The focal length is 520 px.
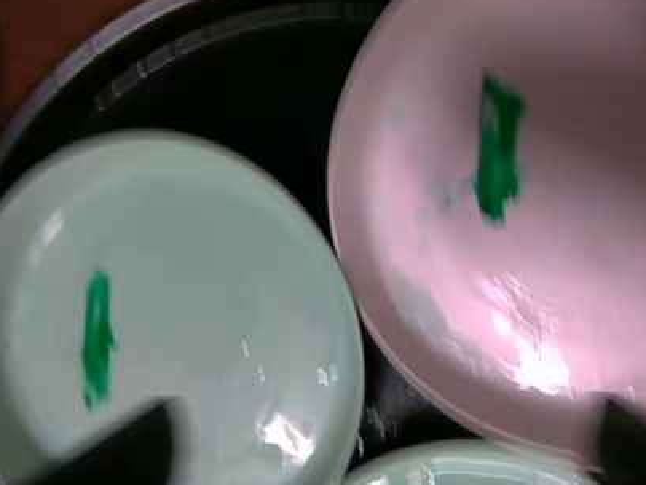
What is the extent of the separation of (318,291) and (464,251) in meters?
0.061

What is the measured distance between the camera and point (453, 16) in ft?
0.562

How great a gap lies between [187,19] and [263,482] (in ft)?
0.644

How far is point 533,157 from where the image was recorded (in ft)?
0.581

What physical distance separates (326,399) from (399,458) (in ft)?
0.123

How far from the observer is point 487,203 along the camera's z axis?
0.186 meters

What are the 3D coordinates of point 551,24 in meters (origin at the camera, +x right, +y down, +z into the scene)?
(0.076, -0.073, 0.166)

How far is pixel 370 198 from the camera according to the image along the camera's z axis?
195mm

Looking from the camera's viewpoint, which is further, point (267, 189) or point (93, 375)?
point (93, 375)

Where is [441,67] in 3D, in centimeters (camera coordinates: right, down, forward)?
(4.2, -6.1, 17.9)

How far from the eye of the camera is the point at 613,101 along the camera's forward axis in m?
0.165

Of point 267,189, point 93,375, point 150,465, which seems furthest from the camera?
point 93,375

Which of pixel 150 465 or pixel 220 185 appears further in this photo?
pixel 220 185

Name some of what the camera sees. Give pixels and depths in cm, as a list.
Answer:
- white plate [635, 238]: 16.8 cm

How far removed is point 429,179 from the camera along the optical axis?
191 mm

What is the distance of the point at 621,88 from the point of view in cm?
16.3

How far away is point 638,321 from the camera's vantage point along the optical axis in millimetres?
171

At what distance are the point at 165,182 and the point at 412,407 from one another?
0.139 metres
